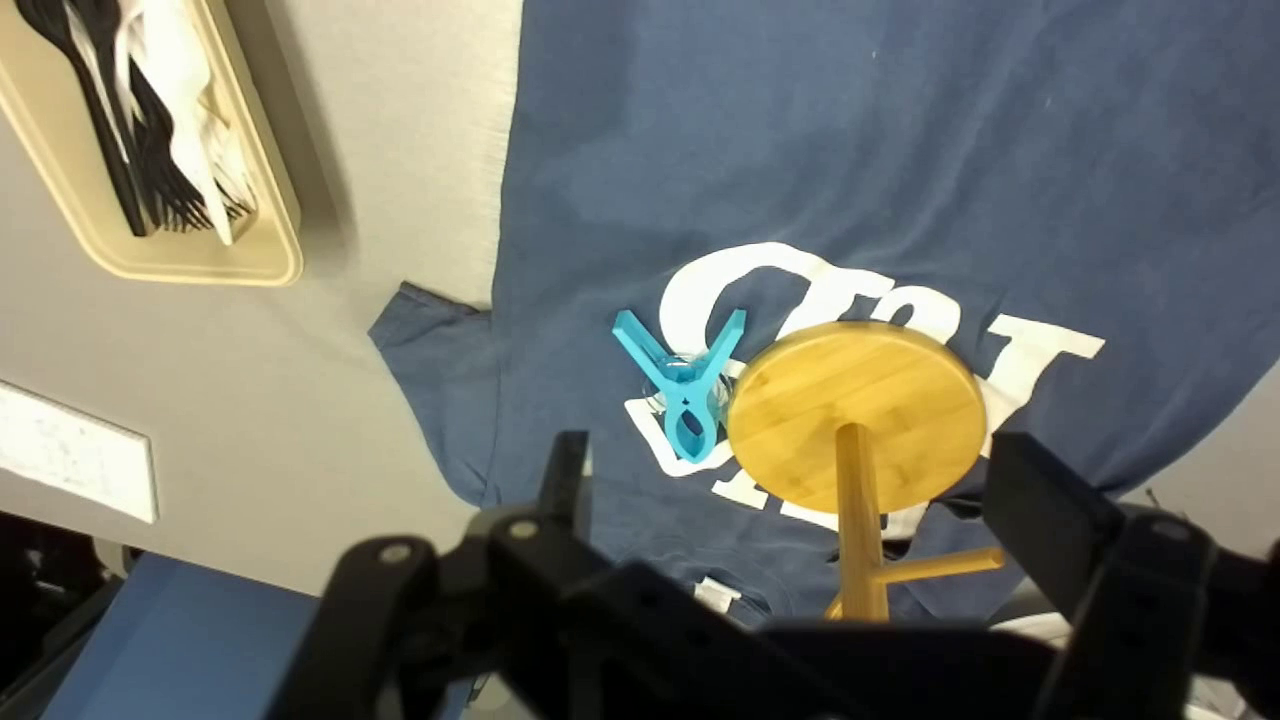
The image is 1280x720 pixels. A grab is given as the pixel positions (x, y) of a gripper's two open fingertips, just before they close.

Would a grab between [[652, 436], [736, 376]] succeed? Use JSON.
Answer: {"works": false, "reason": "blocked"}

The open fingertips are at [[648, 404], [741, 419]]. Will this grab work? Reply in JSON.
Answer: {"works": true}

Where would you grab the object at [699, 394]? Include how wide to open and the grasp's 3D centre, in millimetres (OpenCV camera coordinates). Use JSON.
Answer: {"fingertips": [[647, 388], [729, 388]], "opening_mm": 55, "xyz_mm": [30, 18, 489]}

